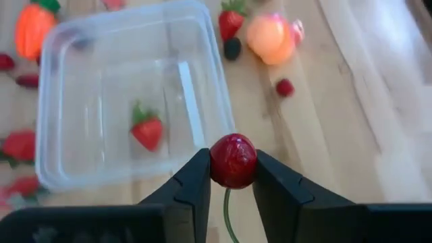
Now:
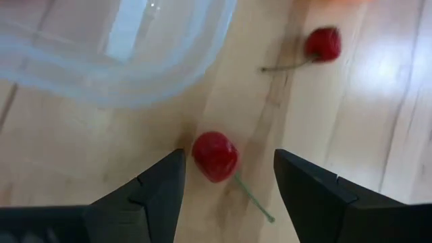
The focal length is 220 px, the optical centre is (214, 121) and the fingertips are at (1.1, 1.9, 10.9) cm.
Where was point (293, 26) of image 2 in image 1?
[265, 85]
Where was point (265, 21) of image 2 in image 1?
[248, 89]
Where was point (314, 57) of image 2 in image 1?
[284, 95]
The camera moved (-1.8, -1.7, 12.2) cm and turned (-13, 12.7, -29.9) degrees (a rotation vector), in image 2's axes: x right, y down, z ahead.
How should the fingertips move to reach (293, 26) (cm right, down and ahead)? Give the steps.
Same point in image 1: (265, 85)
Lens distortion: small
With the camera's turn undone = (265, 85) rotated by (13, -12.7, 29.9) degrees = (243, 54)
Shift in x = 243 − 293 = -50 px
Pixels from centre = 243 − 214 = 29 px
Depth = (focal length × move right − pixels from centre × move ahead) / shift = (220 × (-1.8) − 29 × 12.2) / (-50) = (-396 − 353.8) / (-50) = -749.8 / (-50) = 15.0 cm
Right of the camera = (x − centre x) × depth / focal length = (293 − 214) × 15.0 / 220 = 5.4 cm
Down from the camera = (y − centre y) × depth / focal length = (26 − 121) × 15.0 / 220 = -6.5 cm
From the fingertips = (right, down, depth) − fingertips = (5.4, -6.5, 15.0) − (1.1, 1.9, 10.9) = (4.3, -8.4, 4.1) cm
Between the fingers? no
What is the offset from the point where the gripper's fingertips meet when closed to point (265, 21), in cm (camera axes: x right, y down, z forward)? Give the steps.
Same point in image 1: (248, 89)
Lens distortion: small
With the camera's turn undone = (248, 89) rotated by (13, -12.7, 29.9) degrees = (226, 48)
Shift in x = 226 − 265 = -39 px
Pixels from centre = 226 − 214 = 12 px
Depth = (focal length × move right − pixels from centre × move ahead) / shift = (220 × (-1.8) − 12 × 12.2) / (-39) = (-396 − 146.4) / (-39) = -542.4 / (-39) = 13.9 cm
Right of the camera = (x − centre x) × depth / focal length = (265 − 214) × 13.9 / 220 = 3.2 cm
Down from the camera = (y − centre y) × depth / focal length = (21 − 121) × 13.9 / 220 = -6.3 cm
From the fingertips = (right, down, depth) − fingertips = (3.2, -6.3, 13.9) − (1.1, 1.9, 10.9) = (2.1, -8.2, 3.0) cm
Between the fingers? no
